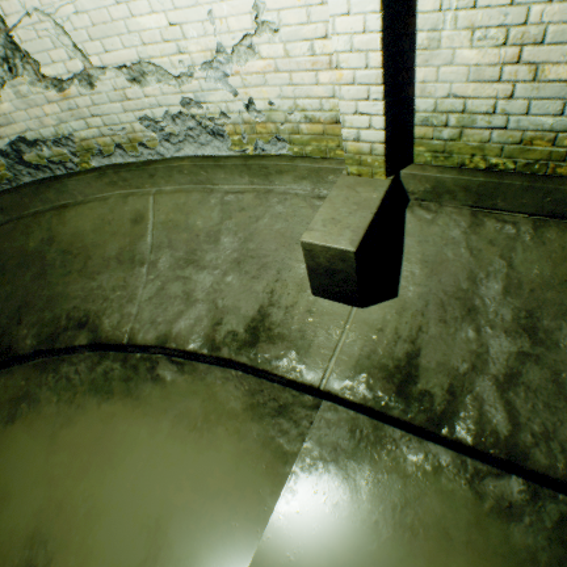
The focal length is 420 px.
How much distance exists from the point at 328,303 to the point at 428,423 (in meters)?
0.93

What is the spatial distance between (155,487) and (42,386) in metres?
1.28

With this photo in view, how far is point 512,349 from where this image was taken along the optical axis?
7.96ft

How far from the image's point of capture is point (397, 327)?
2657 mm

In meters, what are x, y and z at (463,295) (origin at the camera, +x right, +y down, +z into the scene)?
(1.07, 0.06, 2.63)

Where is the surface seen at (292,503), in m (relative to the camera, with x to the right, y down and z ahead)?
(0.03, 1.13, 2.28)

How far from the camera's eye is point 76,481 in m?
2.54

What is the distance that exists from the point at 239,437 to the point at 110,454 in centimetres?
82

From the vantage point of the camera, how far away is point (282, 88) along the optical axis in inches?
109

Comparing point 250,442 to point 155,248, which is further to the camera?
point 155,248

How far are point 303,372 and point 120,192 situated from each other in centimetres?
243

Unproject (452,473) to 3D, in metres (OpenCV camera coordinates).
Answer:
(0.83, 0.94, 2.25)

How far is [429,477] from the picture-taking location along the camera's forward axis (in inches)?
88.8

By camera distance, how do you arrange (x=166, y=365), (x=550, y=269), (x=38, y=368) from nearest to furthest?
(x=550, y=269)
(x=166, y=365)
(x=38, y=368)

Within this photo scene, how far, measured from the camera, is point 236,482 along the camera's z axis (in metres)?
2.39

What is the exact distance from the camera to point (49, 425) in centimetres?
283

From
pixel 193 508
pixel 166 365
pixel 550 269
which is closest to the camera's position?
pixel 193 508

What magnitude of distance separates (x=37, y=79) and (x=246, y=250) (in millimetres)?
2125

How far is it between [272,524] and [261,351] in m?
0.95

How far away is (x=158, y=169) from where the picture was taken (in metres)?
3.51

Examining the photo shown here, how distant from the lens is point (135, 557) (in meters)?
2.23

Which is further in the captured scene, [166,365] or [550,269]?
[166,365]
